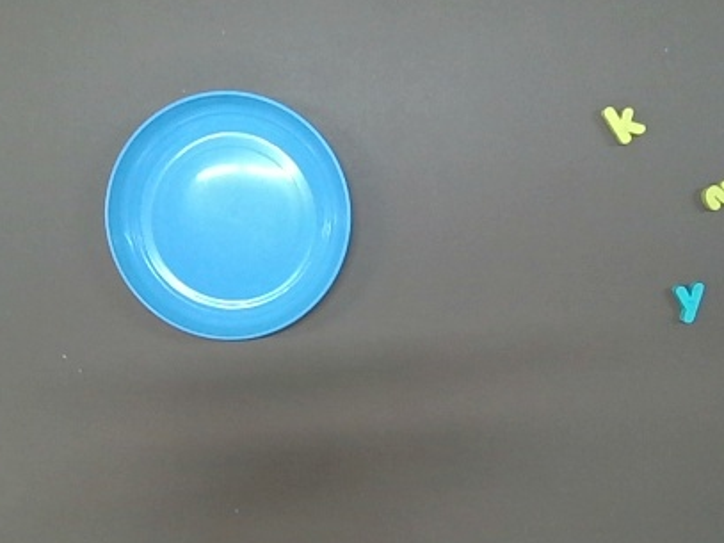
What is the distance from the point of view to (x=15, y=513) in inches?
23.05

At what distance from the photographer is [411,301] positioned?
0.587 meters

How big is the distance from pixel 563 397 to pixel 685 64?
0.951ft

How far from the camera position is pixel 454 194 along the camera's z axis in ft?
1.911

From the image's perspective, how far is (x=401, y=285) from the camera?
586 mm

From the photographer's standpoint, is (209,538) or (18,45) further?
(209,538)

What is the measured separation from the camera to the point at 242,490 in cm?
59.3

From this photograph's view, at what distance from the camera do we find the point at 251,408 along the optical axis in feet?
1.929

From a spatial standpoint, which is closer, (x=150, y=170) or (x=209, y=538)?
(x=150, y=170)

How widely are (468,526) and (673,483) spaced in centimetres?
18.3

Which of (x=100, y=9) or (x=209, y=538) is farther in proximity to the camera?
(x=209, y=538)

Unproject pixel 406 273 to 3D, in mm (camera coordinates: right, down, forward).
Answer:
(36, 2, 586)

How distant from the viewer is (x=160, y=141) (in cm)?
55.6

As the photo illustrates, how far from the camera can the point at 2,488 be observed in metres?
0.583

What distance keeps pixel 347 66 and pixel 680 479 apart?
1.495ft

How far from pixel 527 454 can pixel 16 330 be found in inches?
17.94

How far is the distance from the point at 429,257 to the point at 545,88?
0.165 meters

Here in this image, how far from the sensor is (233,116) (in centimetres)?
55.8

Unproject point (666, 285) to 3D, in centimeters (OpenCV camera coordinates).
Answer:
(25.5, 1.3, 59.6)

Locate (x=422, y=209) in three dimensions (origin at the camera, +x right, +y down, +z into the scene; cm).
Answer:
(4.9, -5.1, 58.2)

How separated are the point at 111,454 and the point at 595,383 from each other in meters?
0.425
